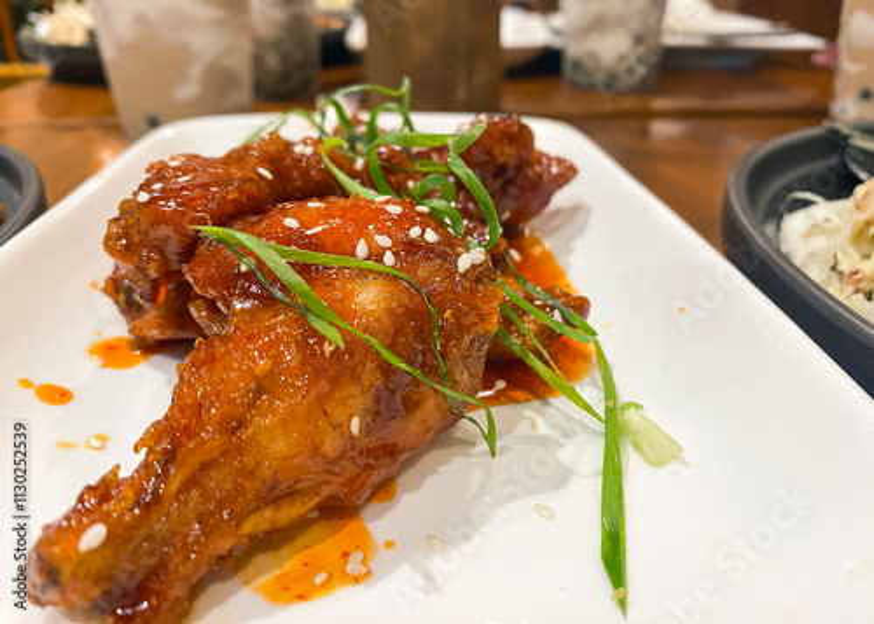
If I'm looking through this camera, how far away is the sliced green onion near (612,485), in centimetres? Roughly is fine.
I'd say 16 centimetres.
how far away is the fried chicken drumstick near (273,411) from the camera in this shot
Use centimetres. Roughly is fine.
Roughly 14 centimetres from the viewpoint.
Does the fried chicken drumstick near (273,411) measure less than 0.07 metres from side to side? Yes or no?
Yes.
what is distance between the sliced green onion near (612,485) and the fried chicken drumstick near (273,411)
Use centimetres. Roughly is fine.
Straight line: 6 centimetres.
